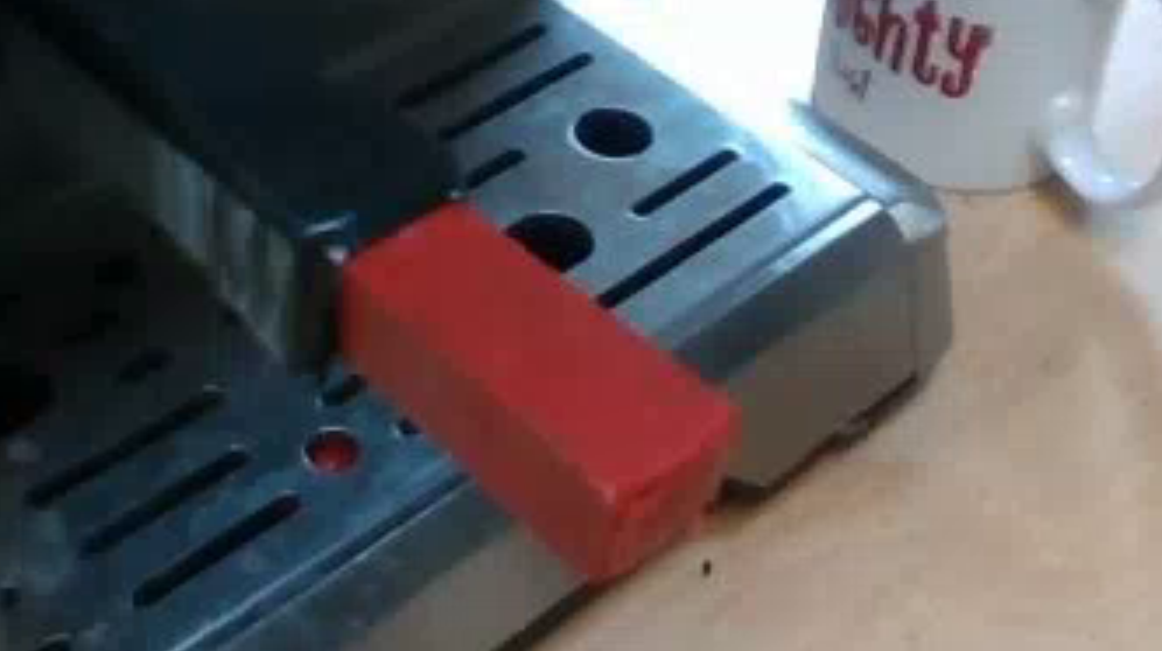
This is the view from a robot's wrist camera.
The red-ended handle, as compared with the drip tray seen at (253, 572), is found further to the right in the image.
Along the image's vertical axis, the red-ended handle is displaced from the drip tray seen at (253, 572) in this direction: up.
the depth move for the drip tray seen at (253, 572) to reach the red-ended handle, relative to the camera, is closer
